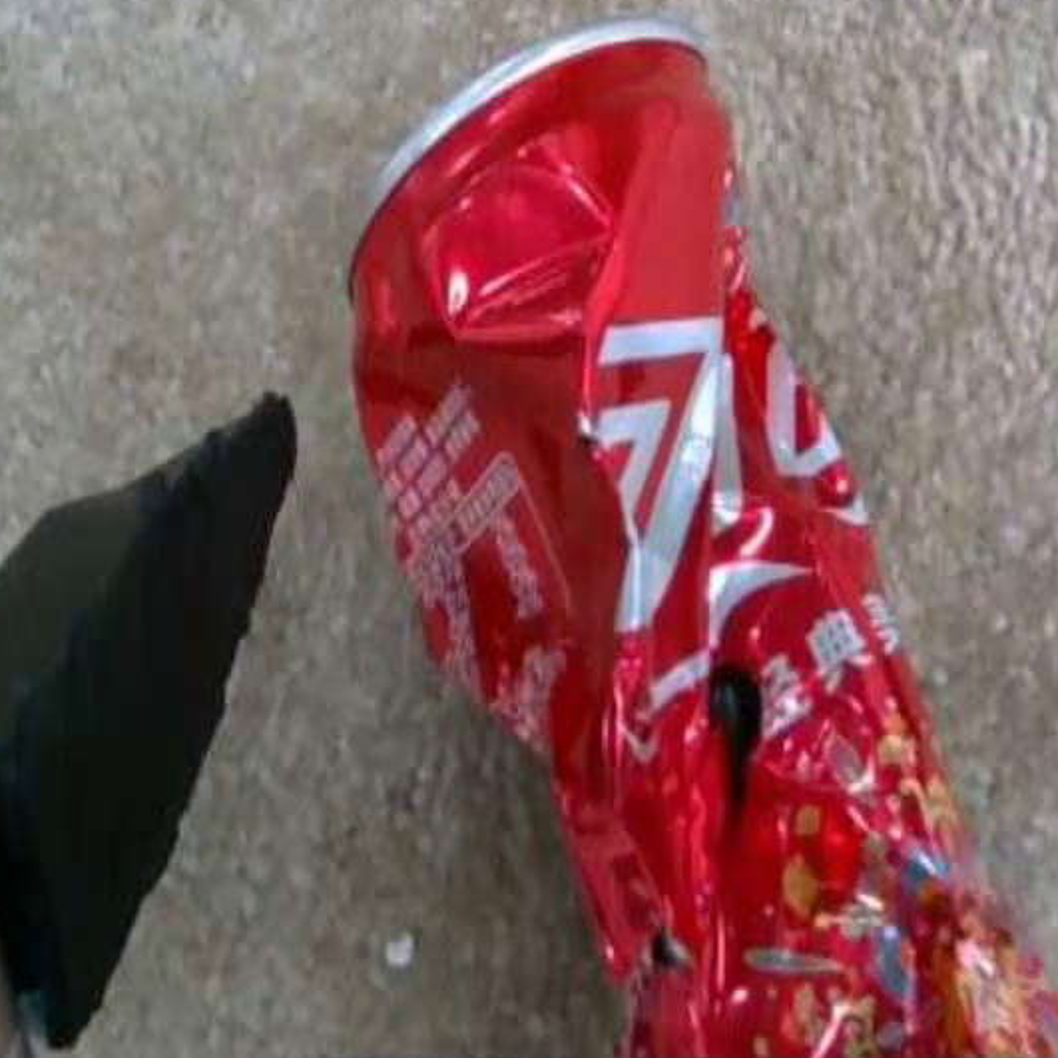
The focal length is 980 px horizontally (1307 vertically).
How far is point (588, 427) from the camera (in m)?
0.100
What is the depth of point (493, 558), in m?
0.110
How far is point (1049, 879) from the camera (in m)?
0.139
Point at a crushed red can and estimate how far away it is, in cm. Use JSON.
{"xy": [630, 515], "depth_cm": 10.3}
